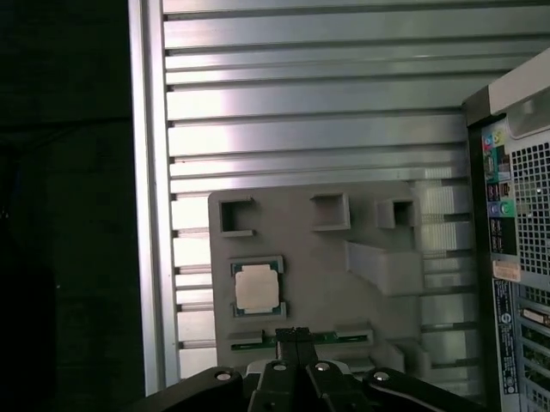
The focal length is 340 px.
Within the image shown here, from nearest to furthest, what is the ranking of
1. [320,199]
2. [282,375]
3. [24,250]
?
1. [282,375]
2. [320,199]
3. [24,250]

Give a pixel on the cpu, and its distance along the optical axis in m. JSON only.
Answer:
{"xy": [257, 286], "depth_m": 0.345}

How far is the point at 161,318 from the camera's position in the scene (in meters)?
0.368

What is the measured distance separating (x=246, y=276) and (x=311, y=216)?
0.305ft

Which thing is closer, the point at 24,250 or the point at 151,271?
the point at 151,271

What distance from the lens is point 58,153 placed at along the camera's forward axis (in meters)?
1.201

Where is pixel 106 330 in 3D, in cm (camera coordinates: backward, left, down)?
(-118.1, 58.0, 42.1)

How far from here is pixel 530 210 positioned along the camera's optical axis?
0.978 ft

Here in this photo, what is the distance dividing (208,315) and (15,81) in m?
1.325

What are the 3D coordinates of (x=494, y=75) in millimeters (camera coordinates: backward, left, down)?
(-378, -248, -150)

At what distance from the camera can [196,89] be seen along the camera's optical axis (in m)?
0.374

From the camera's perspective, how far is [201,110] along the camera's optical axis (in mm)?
372

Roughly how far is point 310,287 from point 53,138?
1.219 m

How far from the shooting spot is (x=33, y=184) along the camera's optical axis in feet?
3.924

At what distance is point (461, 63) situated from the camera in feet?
1.241

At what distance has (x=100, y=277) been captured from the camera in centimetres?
118.9

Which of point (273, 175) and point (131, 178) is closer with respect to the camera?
point (273, 175)

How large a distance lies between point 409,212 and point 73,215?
1.202 meters

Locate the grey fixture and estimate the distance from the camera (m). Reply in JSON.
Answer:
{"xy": [301, 258], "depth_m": 0.362}
